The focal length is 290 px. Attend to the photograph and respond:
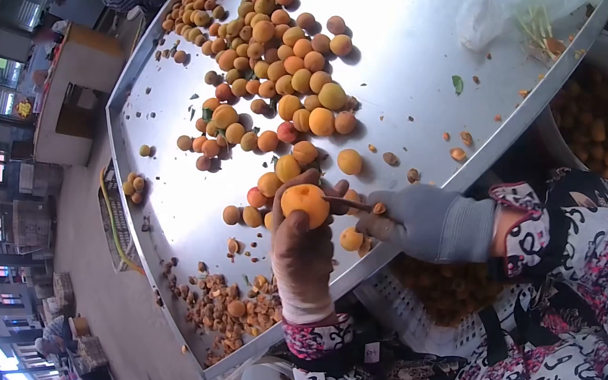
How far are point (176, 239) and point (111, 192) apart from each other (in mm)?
1118

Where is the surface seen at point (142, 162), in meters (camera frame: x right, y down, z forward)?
(-0.522, -0.078, 0.807)

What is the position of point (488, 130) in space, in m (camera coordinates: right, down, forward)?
(0.256, -0.081, 0.333)

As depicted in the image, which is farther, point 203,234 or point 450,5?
point 203,234

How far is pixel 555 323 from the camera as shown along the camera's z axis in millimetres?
241

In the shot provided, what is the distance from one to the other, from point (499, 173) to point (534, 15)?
0.29 meters

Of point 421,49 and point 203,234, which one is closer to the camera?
point 421,49

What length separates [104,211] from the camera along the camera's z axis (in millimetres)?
1342

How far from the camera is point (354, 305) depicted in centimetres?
58.7

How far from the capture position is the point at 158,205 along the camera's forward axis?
72.8 cm

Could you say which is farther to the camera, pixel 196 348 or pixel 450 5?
pixel 196 348

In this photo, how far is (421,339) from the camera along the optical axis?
53.8 cm

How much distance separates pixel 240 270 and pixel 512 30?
649 mm

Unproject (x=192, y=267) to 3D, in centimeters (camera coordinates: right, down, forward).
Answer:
(-27.2, 18.6, 63.4)

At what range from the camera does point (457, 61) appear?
35.4 centimetres

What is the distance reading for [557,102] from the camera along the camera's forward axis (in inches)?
15.94

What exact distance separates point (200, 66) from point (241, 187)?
1.231 ft

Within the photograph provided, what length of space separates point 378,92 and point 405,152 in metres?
0.11

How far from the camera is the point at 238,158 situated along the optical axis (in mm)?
580

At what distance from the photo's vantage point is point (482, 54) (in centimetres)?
33.2

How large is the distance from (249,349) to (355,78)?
1.730 feet
